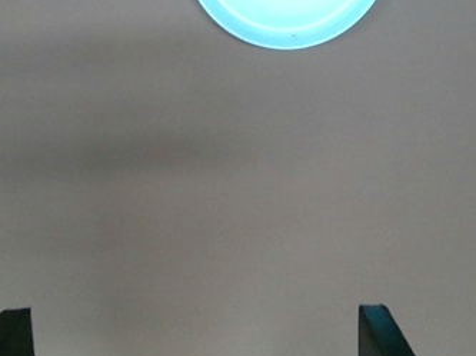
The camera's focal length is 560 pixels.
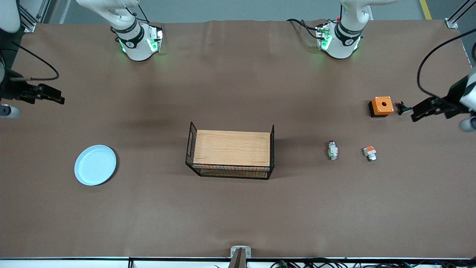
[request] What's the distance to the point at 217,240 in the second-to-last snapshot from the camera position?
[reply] 0.586 m.
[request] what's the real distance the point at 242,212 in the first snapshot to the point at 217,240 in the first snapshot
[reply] 0.041 m.
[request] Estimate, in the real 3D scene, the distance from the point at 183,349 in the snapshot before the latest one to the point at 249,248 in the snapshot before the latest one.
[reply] 0.146 m.
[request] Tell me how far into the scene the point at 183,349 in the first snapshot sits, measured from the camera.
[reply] 0.637 m.
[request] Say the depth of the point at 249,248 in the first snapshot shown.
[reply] 0.589 m.
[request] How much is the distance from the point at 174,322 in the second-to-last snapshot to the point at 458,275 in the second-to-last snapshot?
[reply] 0.307 m.
